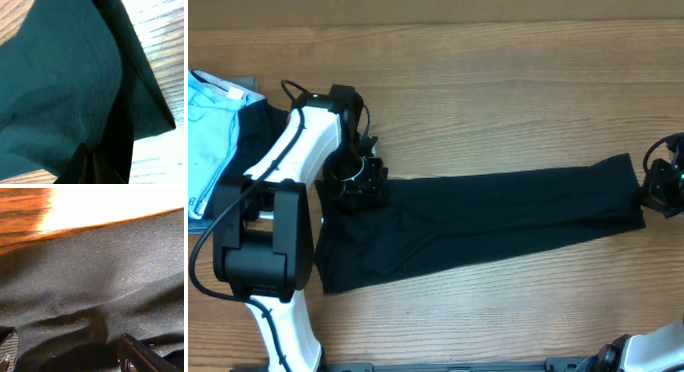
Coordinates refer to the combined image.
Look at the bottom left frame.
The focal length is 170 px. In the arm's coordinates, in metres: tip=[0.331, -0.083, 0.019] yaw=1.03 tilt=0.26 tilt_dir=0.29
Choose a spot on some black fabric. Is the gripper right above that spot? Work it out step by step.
Black fabric: at (109, 274)
Where the gripper would land: (63, 321)
Offset right in the image: about 0.028 m
Offset up in the image: about 0.029 m
Image right, in the arm's axes = (cos(yaw), sin(yaw)) = (cos(1.03), sin(1.03)) = (0.515, 0.857)
Image up, in the arm's axes = (-sin(yaw), cos(yaw)) = (-0.857, 0.515)
Move = offset right * image right + offset up * image up = 0.028 * (0.515, 0.857) + 0.029 * (-0.857, 0.515) = (-0.010, 0.039) m
New position = tip + move = (0.331, -0.083) + (-0.010, 0.039) = (0.321, -0.044) m
Length of the move = sqrt((-0.010)^2 + 0.039^2) = 0.040 m
Lined up (within 0.02 m)? 0.040 >= 0.02, so no
